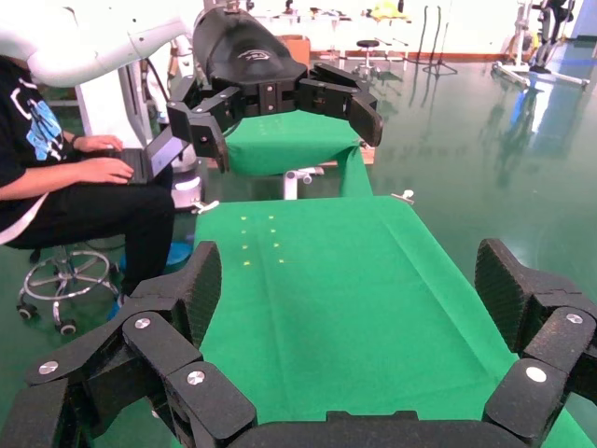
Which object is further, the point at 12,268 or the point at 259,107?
the point at 12,268

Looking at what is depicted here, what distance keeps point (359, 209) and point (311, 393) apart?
1.560ft

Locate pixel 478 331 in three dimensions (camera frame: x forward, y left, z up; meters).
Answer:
(0.622, -0.286, -0.170)

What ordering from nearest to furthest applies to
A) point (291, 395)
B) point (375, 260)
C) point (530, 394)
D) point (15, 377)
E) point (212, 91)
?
point (530, 394) → point (212, 91) → point (291, 395) → point (375, 260) → point (15, 377)

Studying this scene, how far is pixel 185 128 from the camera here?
245 mm

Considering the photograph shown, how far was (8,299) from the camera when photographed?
1391 mm

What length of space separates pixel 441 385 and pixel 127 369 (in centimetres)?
54.1

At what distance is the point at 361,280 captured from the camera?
2.373 ft

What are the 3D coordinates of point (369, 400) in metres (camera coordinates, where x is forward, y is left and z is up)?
(0.531, -0.095, -0.235)

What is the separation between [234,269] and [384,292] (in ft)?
0.89

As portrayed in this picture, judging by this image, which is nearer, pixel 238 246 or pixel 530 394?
pixel 530 394

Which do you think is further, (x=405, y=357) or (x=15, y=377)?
(x=15, y=377)

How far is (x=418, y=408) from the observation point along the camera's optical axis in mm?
521

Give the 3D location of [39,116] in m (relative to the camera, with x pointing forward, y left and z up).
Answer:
(0.989, 0.605, 0.253)

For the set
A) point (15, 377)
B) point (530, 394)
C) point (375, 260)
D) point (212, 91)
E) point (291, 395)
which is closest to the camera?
point (530, 394)

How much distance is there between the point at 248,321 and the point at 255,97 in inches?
17.12

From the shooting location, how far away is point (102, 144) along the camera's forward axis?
1203 millimetres

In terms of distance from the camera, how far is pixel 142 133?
139.3 cm

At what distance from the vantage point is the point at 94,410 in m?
0.10

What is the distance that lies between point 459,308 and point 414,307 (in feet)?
0.25

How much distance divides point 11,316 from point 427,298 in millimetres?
1297

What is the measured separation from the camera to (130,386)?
0.10 meters

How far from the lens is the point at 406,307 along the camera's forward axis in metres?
0.67
